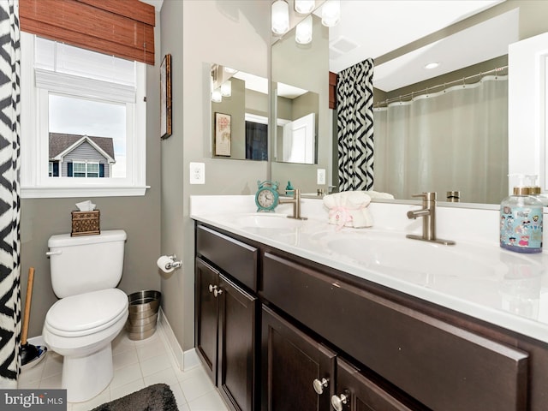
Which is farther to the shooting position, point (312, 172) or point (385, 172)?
point (312, 172)

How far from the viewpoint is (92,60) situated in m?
1.83

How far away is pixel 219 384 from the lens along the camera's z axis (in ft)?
3.94

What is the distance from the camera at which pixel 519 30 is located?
2.56 ft

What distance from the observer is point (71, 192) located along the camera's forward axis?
5.74ft

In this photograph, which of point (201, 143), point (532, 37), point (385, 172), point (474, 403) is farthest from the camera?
point (201, 143)

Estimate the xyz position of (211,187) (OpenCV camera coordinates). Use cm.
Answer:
(-38, -11, 160)

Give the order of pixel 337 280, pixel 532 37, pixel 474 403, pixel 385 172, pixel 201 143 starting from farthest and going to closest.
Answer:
pixel 201 143 → pixel 385 172 → pixel 532 37 → pixel 337 280 → pixel 474 403

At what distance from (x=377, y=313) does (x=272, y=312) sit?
40 cm

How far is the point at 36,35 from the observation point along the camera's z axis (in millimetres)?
1639

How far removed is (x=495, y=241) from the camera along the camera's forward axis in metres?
0.79

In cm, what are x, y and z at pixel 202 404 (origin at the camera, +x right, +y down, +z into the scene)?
(-35, 99, 131)

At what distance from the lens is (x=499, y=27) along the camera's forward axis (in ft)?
2.69

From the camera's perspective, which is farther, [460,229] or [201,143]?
[201,143]

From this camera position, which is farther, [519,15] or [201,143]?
[201,143]

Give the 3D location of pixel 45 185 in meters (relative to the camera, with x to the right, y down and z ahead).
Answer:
(-1.46, -0.13, 1.68)

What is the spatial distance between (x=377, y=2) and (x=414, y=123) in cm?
62

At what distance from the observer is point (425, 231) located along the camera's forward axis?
90 cm

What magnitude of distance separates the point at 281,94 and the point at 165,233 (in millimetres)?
1279

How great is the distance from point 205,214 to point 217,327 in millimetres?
622

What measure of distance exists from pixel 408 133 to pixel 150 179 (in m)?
1.79

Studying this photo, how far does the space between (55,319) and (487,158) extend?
6.28ft

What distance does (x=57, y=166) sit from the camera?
1.76m
